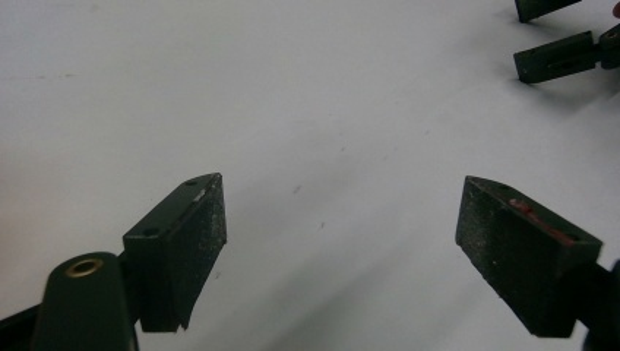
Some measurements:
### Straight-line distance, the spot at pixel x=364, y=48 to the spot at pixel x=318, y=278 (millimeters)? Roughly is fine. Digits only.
166

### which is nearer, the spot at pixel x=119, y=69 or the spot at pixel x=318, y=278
spot at pixel x=318, y=278

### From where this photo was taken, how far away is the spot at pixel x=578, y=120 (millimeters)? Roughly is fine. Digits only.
210

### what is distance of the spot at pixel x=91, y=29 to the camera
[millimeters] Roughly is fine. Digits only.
210

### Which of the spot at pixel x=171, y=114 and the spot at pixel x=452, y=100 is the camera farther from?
spot at pixel x=452, y=100

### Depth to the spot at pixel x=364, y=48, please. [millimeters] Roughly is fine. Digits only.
227

